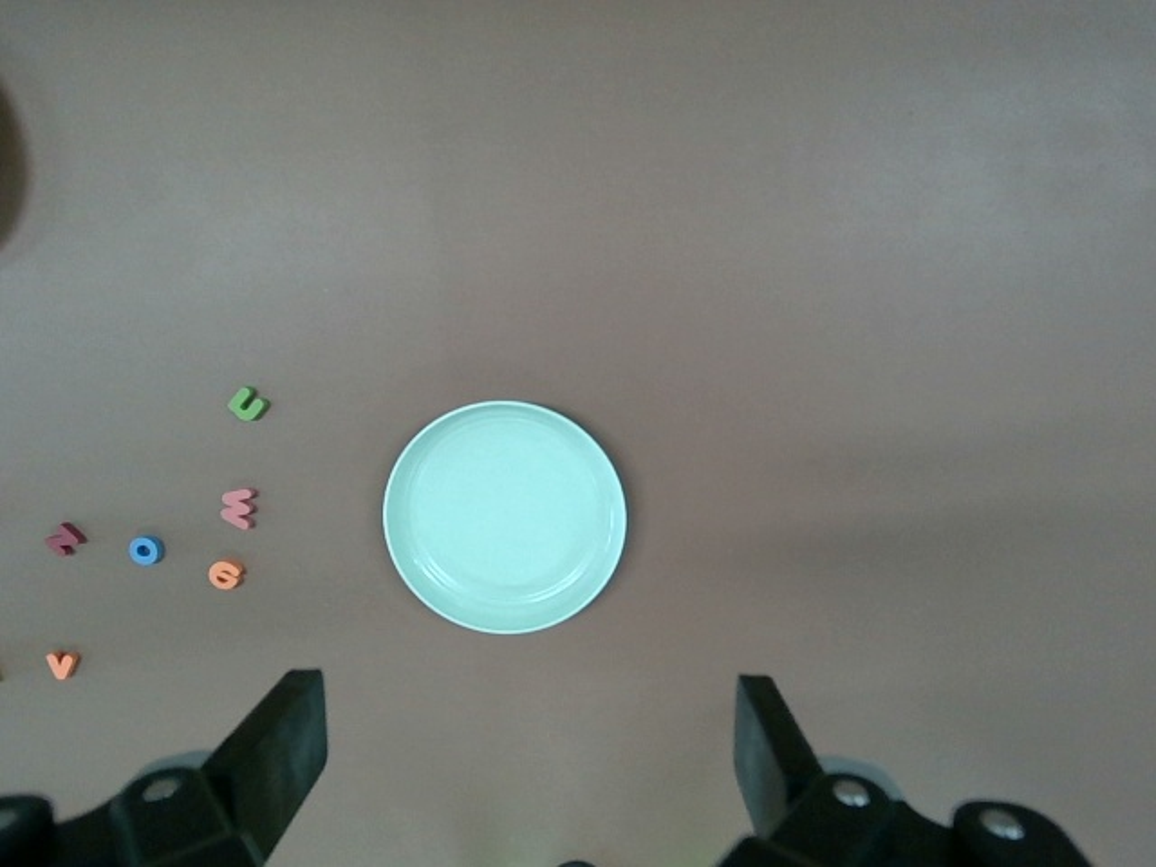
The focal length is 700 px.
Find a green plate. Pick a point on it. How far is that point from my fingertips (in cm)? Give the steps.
Where the fingertips would meet: at (536, 690), depth: about 16.4 cm
Green plate: at (508, 515), depth: about 59.3 cm
Forward = object depth - fingertip depth = 59.3 - 16.4 = 42.9 cm
Right of the fingertips: about -5.2 cm
Down from the fingertips: about 0.7 cm
Total distance = sqrt(forward^2 + right^2 + down^2) = sqrt(42.9^2 + (-5.2)^2 + 0.7^2) = 43.2 cm
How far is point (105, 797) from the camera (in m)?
0.654
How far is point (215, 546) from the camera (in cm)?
60.6
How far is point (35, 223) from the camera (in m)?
0.558
